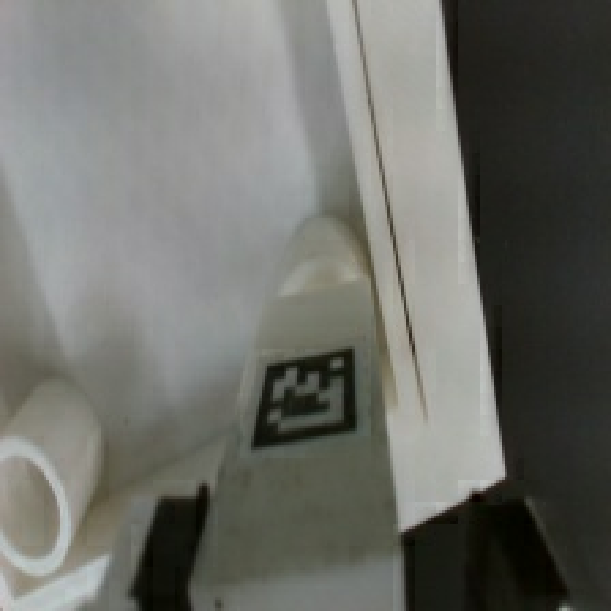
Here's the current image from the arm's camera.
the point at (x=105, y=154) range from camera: 15.7 cm
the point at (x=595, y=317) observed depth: 16.1 cm
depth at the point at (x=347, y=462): 8.0 cm
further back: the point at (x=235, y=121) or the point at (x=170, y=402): The point at (x=170, y=402)
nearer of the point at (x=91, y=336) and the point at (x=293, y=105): The point at (x=293, y=105)
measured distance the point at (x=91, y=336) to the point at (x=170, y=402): 3.4 cm
